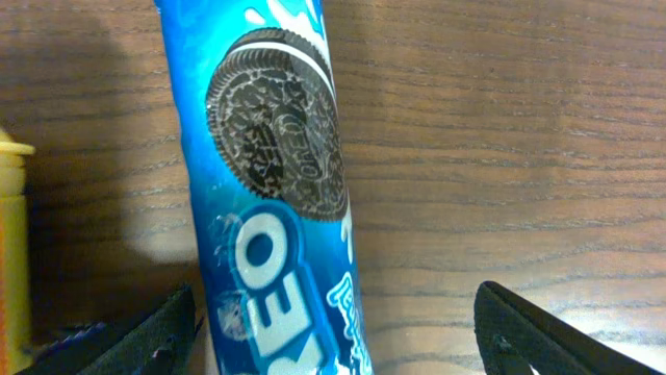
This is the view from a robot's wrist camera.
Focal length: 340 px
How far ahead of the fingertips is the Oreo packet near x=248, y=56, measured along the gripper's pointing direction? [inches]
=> 0.3 inches.
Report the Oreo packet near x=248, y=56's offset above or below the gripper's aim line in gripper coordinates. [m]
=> Up: 0.066 meters.
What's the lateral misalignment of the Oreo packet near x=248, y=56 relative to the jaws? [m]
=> Left: 0.018 meters.
